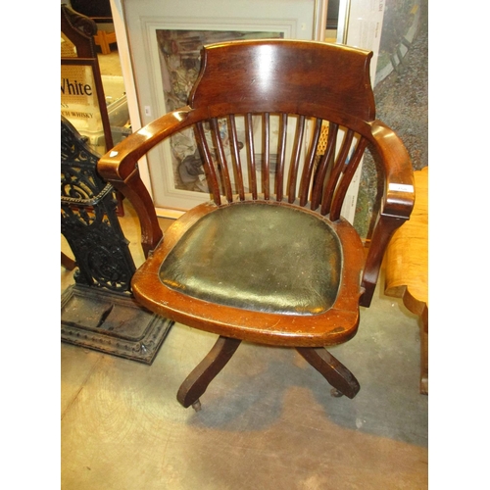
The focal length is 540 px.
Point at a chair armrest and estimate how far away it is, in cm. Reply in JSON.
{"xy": [389, 204], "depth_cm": 98.7}
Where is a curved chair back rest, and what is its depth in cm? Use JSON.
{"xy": [283, 120], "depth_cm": 132.6}
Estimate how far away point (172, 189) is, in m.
1.981
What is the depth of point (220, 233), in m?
1.264
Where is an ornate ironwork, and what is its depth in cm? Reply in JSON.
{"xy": [100, 264], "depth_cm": 163.0}
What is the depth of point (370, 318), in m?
1.650
